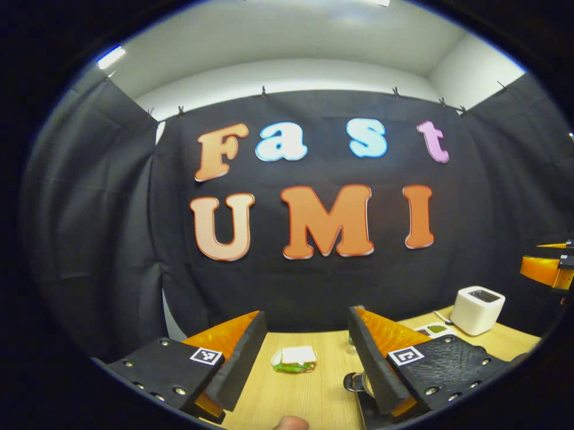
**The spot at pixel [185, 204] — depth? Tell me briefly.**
Approximately 755 mm.

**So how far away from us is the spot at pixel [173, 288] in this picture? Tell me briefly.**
Somewhere near 716 mm.

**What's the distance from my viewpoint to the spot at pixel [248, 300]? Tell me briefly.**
682 mm.

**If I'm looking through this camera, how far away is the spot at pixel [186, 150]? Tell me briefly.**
I'd estimate 741 mm.

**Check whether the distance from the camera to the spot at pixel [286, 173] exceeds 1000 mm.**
no

